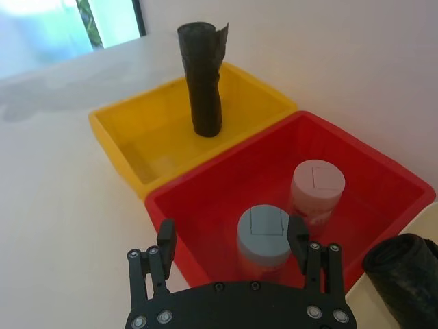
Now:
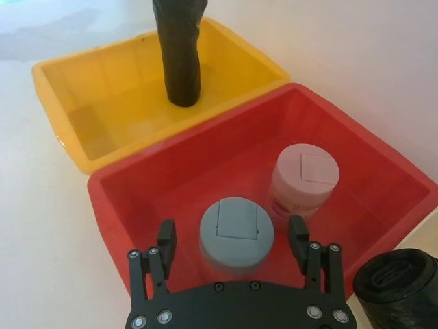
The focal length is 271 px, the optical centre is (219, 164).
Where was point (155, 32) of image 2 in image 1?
[182, 79]
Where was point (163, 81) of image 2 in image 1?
[189, 118]
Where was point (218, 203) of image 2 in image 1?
[249, 210]
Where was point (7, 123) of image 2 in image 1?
[65, 161]
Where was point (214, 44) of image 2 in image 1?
[230, 83]
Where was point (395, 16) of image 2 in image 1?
[378, 53]
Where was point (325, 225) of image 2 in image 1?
[340, 228]
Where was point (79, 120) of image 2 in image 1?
[123, 154]
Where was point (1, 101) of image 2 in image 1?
[58, 144]
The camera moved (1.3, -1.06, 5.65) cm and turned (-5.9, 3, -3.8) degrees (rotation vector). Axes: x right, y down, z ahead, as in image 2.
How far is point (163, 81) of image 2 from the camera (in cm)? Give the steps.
Same point in image 1: (189, 118)
Lens distortion: small
Without the rotation = (189, 118) rotated by (5.9, -3, 3.8) degrees = (178, 86)
Shift in x = 178 - 163 = 15 px
Pixels from centre = 178 - 219 = -41 px
Depth = (focal length · move right - pixels from centre · move ahead) / shift = (271 · 1.3 - (-41) · 5.65) / 15 = (352.3 - (-231.65)) / 15 = 583.95 / 15 = 38.9 cm
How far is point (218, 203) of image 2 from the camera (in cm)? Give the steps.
Same point in image 1: (249, 210)
Lens distortion: small
Without the rotation = (249, 210) rotated by (5.9, -3, 3.8) degrees = (232, 183)
Shift in y = 183 - 203 = -20 px
Pixels from centre = 183 - 164 = 19 px
Depth = (focal length · move down - pixels from centre · move ahead) / shift = (271 · (-1.06) - 19 · 5.65) / (-20) = (-287.26 - 107.35) / (-20) = -394.61 / (-20) = 19.7 cm
